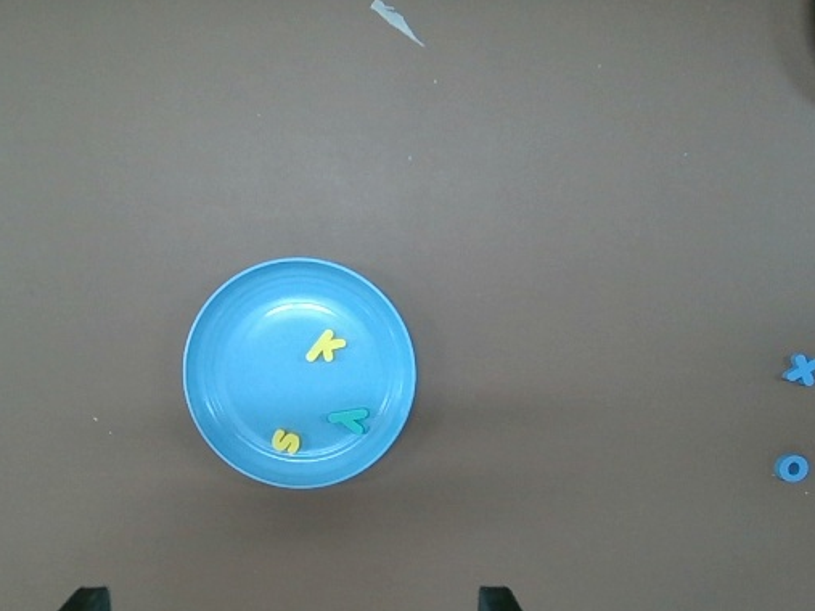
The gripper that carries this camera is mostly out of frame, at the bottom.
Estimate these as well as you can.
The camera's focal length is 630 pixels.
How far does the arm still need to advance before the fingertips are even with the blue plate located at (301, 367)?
approximately 0.384 m
